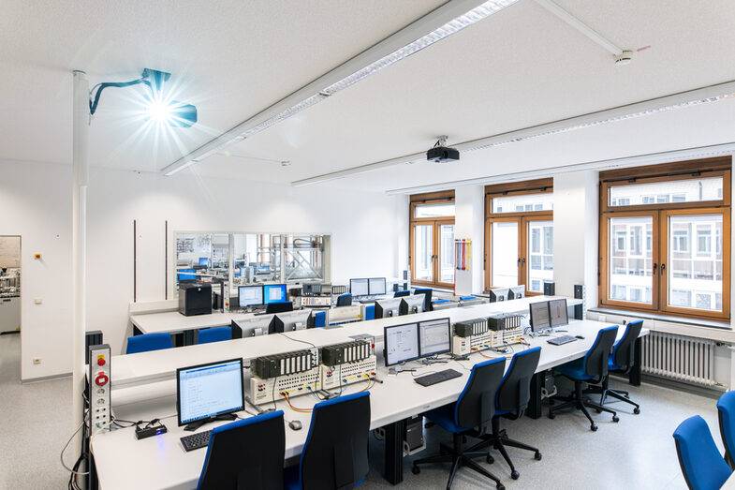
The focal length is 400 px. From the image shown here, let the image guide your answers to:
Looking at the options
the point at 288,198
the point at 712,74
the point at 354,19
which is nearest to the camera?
the point at 354,19

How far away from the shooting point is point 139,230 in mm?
6133

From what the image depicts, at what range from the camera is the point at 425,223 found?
919 centimetres

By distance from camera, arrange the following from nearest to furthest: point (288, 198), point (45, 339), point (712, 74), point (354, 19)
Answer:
point (354, 19)
point (712, 74)
point (45, 339)
point (288, 198)

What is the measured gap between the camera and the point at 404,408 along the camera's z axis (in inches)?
109

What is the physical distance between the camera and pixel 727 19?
6.32 ft

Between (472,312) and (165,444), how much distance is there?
3.47 meters

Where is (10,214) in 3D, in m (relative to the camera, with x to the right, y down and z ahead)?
(-4.67, -0.40, 5.24)

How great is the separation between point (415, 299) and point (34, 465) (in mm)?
4155

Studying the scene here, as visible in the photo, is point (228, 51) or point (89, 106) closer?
point (228, 51)

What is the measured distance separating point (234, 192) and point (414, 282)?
456cm

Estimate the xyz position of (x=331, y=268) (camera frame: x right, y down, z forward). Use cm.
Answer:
(-74, 49, 830)

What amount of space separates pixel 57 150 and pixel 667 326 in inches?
307

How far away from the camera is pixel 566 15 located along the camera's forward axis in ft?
6.28

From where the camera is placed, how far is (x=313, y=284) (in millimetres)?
7402

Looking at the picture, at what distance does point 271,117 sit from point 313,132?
79 cm

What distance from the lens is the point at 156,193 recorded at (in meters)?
6.28

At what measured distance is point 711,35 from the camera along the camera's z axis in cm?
208

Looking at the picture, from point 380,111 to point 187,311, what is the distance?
14.2 ft

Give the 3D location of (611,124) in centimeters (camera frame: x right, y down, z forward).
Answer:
(227, -112, 372)

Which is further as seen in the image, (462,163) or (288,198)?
(288,198)

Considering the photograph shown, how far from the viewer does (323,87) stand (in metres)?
2.64

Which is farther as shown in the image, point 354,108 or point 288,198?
point 288,198
